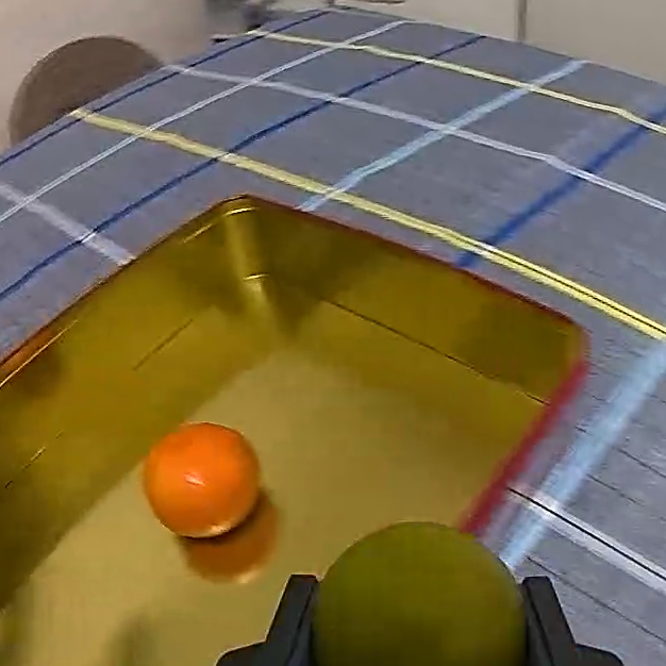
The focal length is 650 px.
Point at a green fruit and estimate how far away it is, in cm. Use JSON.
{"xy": [419, 611], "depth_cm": 9.5}
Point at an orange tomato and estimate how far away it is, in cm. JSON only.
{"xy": [200, 471], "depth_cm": 19.9}
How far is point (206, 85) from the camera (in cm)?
49.7
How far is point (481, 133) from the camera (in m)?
0.405
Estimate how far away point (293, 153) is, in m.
0.395
